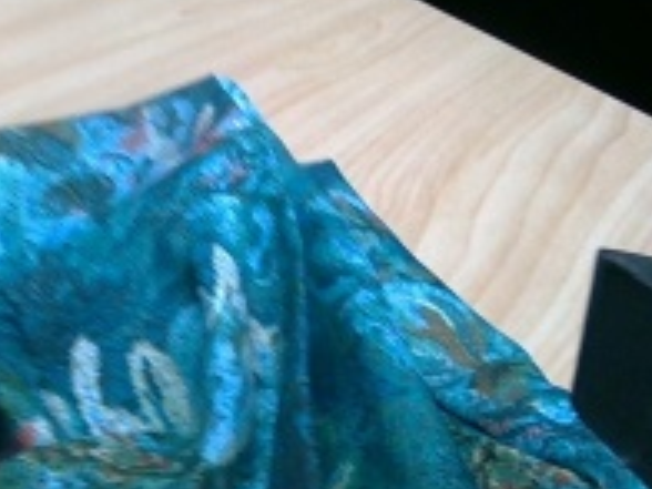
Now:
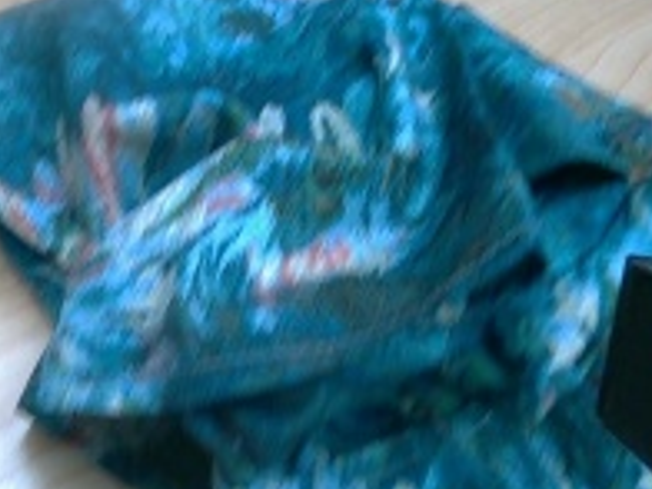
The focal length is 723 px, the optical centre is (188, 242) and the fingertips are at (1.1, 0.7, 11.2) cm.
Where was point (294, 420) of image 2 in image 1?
out of view
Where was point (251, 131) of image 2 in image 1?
[26, 427]
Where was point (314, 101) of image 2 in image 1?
[134, 337]
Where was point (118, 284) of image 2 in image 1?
out of view
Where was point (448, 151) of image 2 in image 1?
[276, 454]
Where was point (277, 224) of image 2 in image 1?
out of view
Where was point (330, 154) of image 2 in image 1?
[117, 482]
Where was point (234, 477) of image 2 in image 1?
out of view
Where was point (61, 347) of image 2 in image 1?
out of view
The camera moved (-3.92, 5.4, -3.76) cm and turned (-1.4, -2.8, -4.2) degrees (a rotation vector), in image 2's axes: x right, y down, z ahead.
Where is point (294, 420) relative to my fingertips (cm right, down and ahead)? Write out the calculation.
Same point in image 1: out of view, so can't triangulate
Depth by eye ≈ 13.5 cm
Right of the camera = (x − centre x) × depth ÷ focal length = (294 − 188) × 13.5 ÷ 723 = 2.0 cm
Down from the camera = (y − centre y) × depth ÷ focal length = (420 − 242) × 13.5 ÷ 723 = 3.3 cm
Offset = (right, down, depth) − fingertips = (2.0, 3.3, 13.5) − (1.1, 0.7, 11.2) = (0.9, 2.6, 2.3) cm
Is that point where the fingertips would close? no
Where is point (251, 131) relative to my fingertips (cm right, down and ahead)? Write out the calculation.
Same point in image 1: (26, 427)
Lens distortion: small
Without the rotation = (26, 427) rotated by (1.4, 2.8, 4.2) degrees = (51, 396)
Parallax in y = 396 − 131 = 265 px
Pixels from centre = 396 − 242 = 154 px
Depth = (focal length × move down − pixels from centre × move ahead) ÷ parallax = (723 × 5.4 − 154 × (-3.76)) ÷ 265 = (3904.2 − (-579.04)) ÷ 265 = 4483.24 ÷ 265 = 16.9 cm
Right of the camera = (x − centre x) × depth ÷ focal length = (251 − 188) × 16.9 ÷ 723 = 1.5 cm
Down from the camera = (y − centre y) × depth ÷ focal length = (131 − 242) × 16.9 ÷ 723 = -2.6 cm
Offset = (right, down, depth) − fingertips = (1.5, -2.6, 16.9) − (1.1, 0.7, 11.2) = (0.4, -3.3, 5.7) cm
Is that point where the fingertips would close? no
